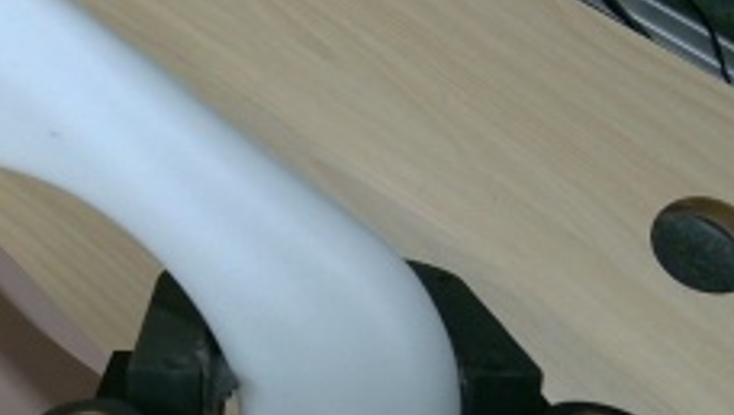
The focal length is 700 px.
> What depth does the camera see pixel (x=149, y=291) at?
0.332 m
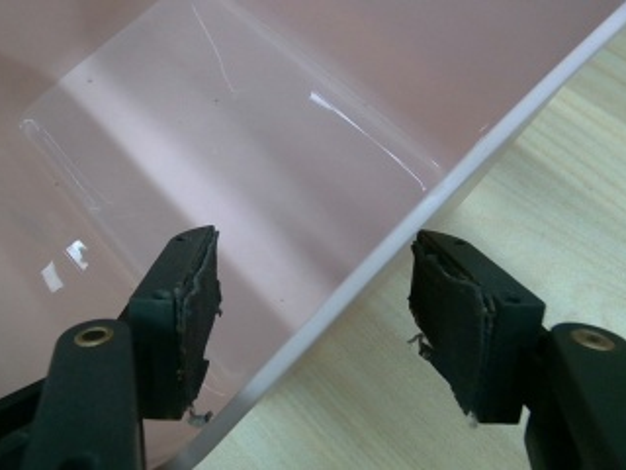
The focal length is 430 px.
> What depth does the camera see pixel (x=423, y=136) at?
0.212 m
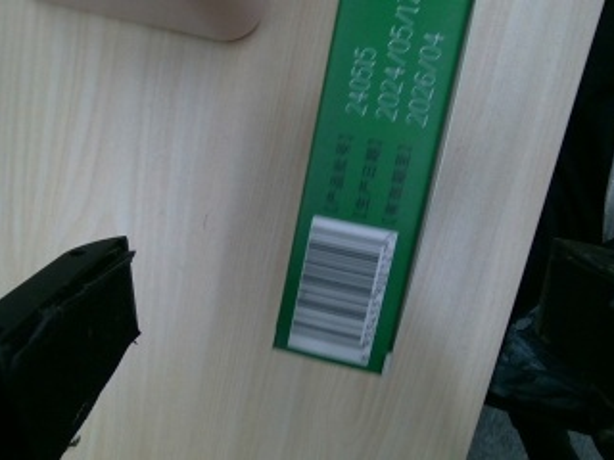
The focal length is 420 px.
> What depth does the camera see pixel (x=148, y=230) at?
0.242 m
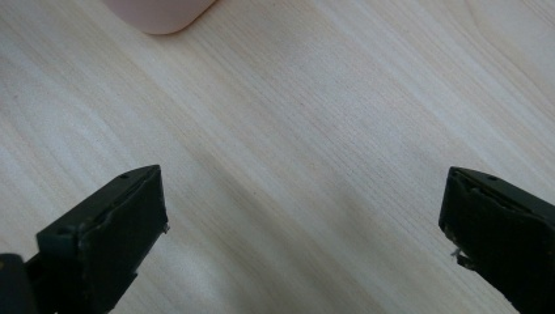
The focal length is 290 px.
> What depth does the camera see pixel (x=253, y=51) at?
0.135 m
